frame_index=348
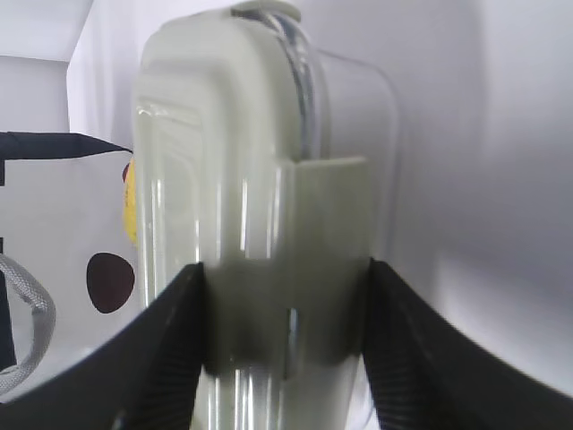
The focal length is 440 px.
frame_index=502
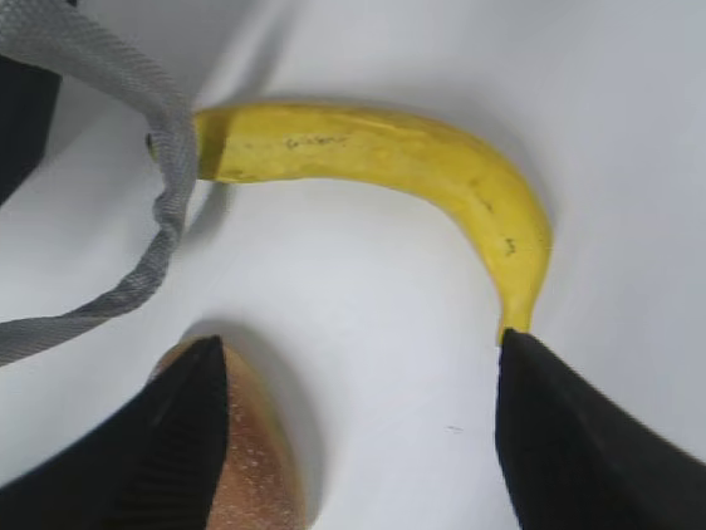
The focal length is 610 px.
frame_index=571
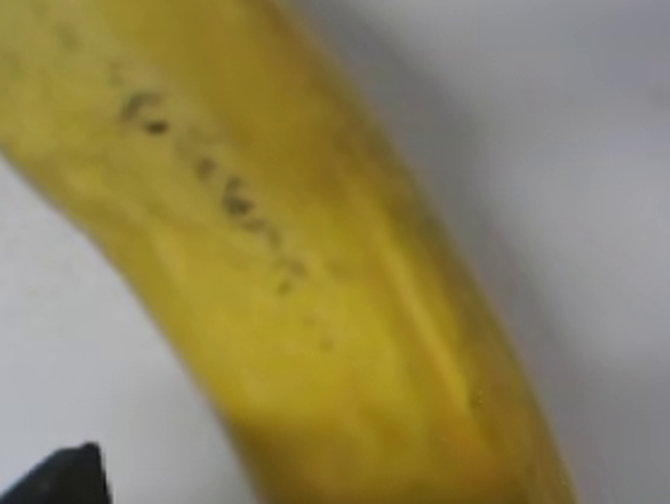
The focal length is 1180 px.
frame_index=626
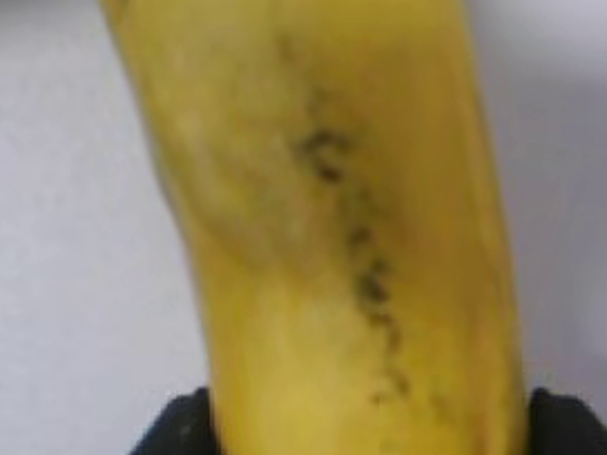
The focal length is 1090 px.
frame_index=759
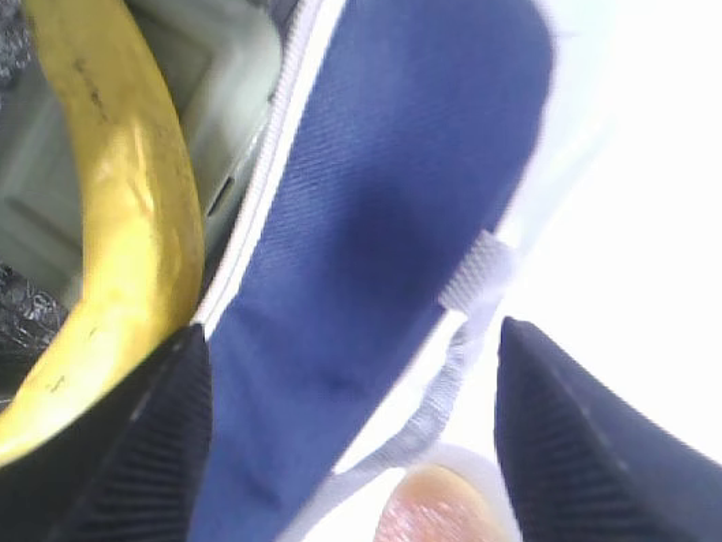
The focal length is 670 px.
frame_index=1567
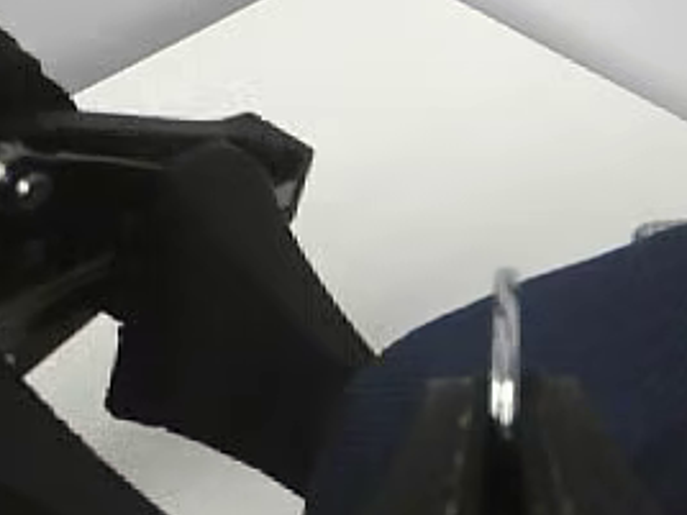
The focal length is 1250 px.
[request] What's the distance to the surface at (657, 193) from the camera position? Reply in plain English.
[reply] The depth at the surface at (657, 193) is 570 mm.
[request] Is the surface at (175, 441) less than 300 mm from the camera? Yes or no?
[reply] no
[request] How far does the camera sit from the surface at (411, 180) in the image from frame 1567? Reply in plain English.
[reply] The surface at (411, 180) in the image from frame 1567 is at a depth of 626 mm.
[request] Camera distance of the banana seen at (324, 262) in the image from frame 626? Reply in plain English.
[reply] The distance from the camera to the banana seen at (324, 262) in the image from frame 626 is 95 mm.
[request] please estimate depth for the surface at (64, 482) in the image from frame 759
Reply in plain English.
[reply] The camera is separated from the surface at (64, 482) in the image from frame 759 by 74 mm.
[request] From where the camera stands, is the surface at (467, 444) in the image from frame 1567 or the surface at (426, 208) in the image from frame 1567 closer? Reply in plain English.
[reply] The nearer to the camera, of the surface at (467, 444) in the image from frame 1567 and the surface at (426, 208) in the image from frame 1567, is the surface at (467, 444) in the image from frame 1567.
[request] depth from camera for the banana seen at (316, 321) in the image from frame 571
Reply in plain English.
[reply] The banana seen at (316, 321) in the image from frame 571 appears at a camera distance of 124 mm.
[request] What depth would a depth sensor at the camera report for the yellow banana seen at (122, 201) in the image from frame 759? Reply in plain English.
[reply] The camera is separated from the yellow banana seen at (122, 201) in the image from frame 759 by 223 mm.
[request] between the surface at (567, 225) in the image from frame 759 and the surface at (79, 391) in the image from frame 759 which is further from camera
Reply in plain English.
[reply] Checking the surface at (567, 225) in the image from frame 759 against the surface at (79, 391) in the image from frame 759, the farther from the camera turns out to be the surface at (567, 225) in the image from frame 759.
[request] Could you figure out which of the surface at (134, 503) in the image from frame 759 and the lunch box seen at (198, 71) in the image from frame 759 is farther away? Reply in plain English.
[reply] Depth comparison of the surface at (134, 503) in the image from frame 759 and the lunch box seen at (198, 71) in the image from frame 759: the farther is the lunch box seen at (198, 71) in the image from frame 759.
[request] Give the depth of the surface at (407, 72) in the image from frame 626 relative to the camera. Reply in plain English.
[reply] From where the picture was taken, the surface at (407, 72) in the image from frame 626 is about 98 mm away.
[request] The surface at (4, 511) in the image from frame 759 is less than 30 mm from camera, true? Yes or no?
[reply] no
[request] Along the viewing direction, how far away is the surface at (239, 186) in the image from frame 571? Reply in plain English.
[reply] The surface at (239, 186) in the image from frame 571 is at a depth of 124 mm.
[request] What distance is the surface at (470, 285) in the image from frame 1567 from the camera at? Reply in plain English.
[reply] From where the picture was taken, the surface at (470, 285) in the image from frame 1567 is about 558 mm away.
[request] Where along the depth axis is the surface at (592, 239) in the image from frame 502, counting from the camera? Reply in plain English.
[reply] The surface at (592, 239) in the image from frame 502 sits 284 mm from the camera.
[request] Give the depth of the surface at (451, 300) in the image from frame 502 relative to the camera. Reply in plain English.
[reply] The distance between the lens and the surface at (451, 300) in the image from frame 502 is 304 mm.
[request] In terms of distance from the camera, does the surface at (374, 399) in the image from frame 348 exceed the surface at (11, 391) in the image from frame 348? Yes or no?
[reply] no
